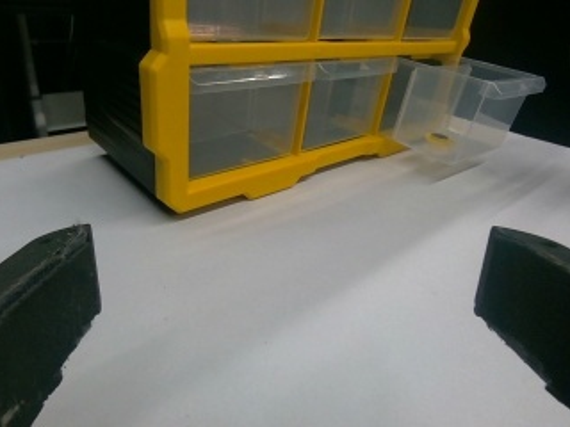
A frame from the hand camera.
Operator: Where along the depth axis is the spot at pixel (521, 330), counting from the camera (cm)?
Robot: 8.3 cm from the camera.
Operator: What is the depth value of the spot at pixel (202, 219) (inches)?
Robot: Depth: 11.3 in.
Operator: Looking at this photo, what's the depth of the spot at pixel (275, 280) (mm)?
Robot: It's roughly 241 mm from the lens.
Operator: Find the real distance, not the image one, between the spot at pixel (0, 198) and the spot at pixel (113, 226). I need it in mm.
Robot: About 95 mm.
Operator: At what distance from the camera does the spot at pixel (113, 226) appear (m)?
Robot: 0.263 m from the camera.
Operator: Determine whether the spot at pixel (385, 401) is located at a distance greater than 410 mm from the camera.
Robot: no
